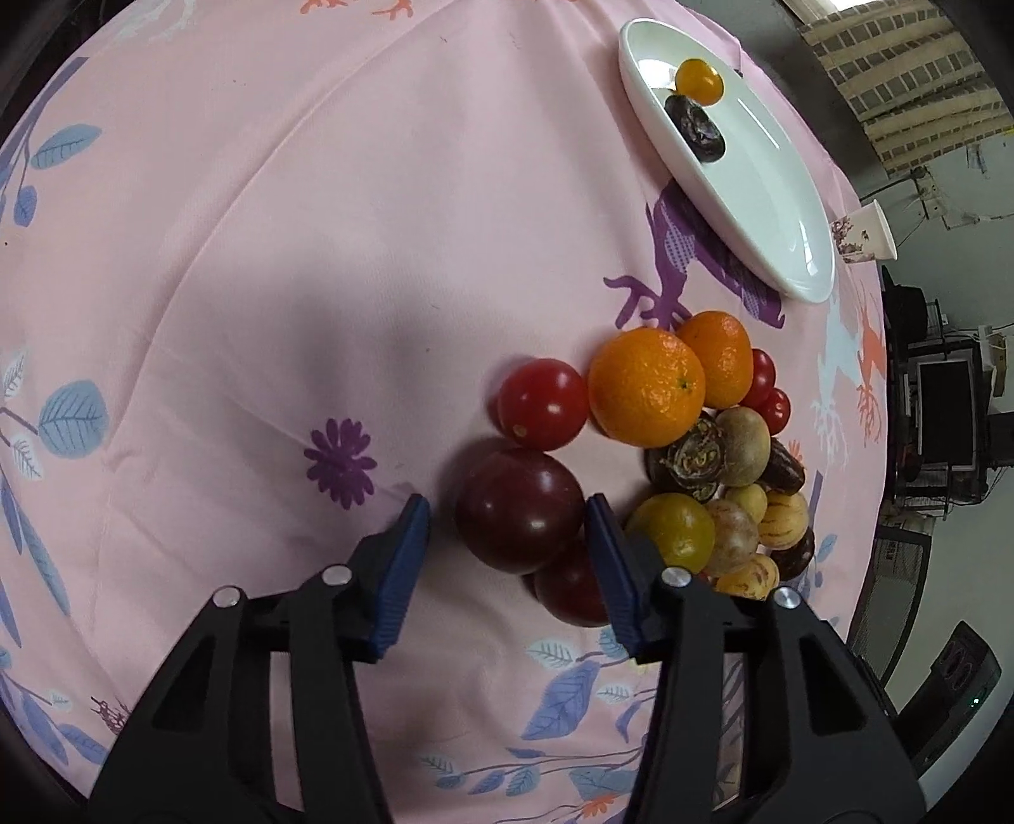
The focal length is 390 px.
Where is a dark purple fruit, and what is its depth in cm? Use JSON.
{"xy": [519, 510], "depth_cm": 10.9}
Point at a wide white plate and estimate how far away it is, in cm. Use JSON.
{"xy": [758, 196], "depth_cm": 23.1}
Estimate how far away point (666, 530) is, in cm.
13.2
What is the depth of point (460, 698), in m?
0.122
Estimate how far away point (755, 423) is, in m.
0.165
